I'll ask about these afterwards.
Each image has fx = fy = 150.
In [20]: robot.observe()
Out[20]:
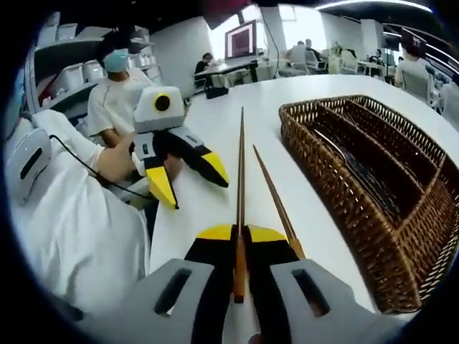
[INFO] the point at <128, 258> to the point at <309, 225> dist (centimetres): 28.0
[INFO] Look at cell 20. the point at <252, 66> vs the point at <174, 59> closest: point at <252, 66>
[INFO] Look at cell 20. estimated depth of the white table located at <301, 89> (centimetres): 47.5
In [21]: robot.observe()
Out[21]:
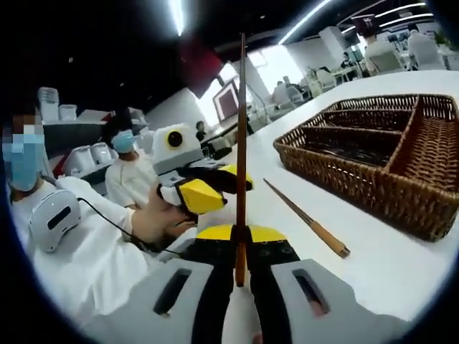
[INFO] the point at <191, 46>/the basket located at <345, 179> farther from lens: point at <191, 46>
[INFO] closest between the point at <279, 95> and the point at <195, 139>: point at <195, 139>
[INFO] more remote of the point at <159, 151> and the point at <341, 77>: point at <341, 77>
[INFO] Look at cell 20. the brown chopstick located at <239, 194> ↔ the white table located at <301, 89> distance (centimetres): 47.5
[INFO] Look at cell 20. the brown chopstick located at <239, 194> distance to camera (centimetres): 18.8
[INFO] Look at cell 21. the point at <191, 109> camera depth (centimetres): 379.2
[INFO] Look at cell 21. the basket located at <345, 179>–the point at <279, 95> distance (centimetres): 288.5
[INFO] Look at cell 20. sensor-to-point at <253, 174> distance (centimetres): 21.2
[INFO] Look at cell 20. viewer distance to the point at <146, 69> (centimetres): 210.4
